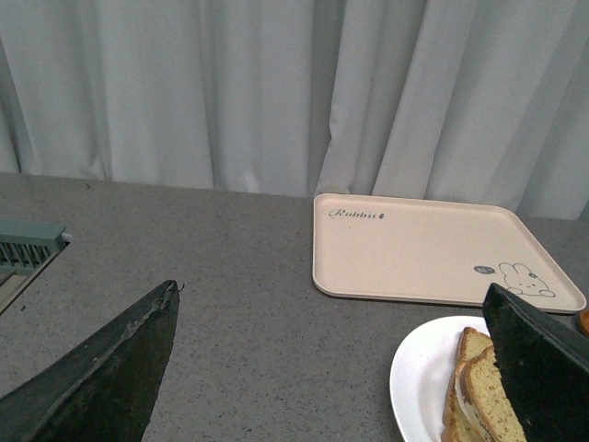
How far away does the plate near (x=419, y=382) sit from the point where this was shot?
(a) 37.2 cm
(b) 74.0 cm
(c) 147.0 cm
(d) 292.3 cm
(a)
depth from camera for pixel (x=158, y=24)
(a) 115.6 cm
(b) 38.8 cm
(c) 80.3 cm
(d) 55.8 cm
(d)
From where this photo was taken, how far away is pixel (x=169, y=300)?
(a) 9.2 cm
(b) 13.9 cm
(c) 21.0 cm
(a)
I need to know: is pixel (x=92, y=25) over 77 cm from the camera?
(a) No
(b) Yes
(a)
